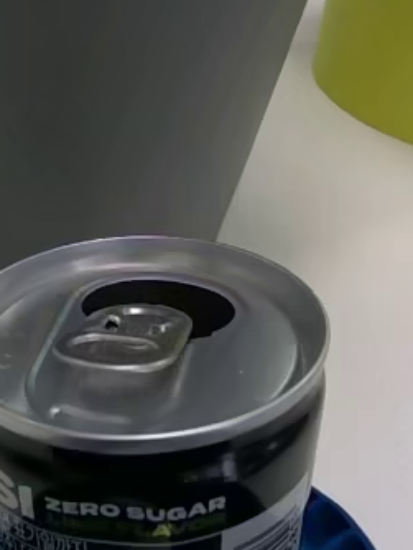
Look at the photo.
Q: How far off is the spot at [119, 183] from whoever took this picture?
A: ~0.186 meters
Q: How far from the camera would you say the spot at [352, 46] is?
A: ~0.373 meters
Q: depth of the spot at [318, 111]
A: ~0.387 meters
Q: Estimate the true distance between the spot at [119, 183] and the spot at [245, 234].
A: ~0.111 meters
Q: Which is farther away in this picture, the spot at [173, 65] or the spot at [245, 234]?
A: the spot at [245, 234]
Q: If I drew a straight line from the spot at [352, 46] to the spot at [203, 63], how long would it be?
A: ~0.230 meters
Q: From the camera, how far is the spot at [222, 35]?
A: ~0.169 meters
